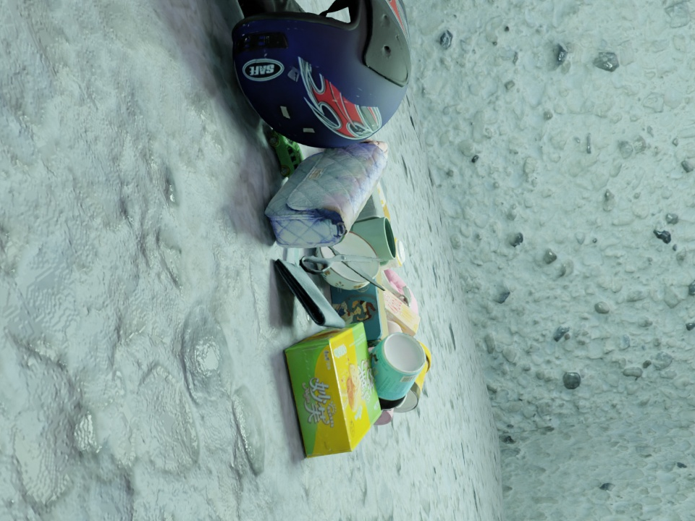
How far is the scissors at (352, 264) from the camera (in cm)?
109.1
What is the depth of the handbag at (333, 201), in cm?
97.9
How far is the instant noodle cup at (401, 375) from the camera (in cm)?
112.5
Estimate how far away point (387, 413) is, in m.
1.202
